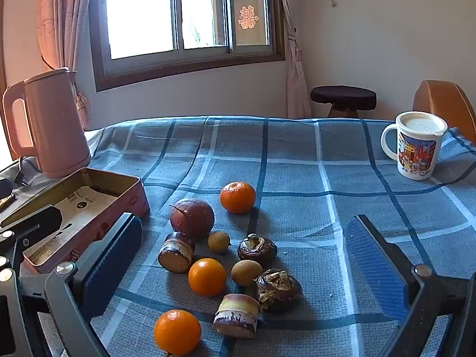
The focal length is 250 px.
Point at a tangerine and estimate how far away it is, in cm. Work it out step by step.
Pixel: (237, 197)
Edges: (219, 198), (256, 198)
Size in the image = 256 - 219 = 37 px
True size: about 4.9 cm
Depth = focal length * true size / size in the image = 250 * 4.9 / 37 = 33.1 cm
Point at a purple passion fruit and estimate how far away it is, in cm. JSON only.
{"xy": [192, 218], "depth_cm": 25.9}
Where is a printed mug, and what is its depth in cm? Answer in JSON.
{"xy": [416, 150], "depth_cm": 33.3}
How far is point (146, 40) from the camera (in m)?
1.37
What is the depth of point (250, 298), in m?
0.17
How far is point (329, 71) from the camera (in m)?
2.42
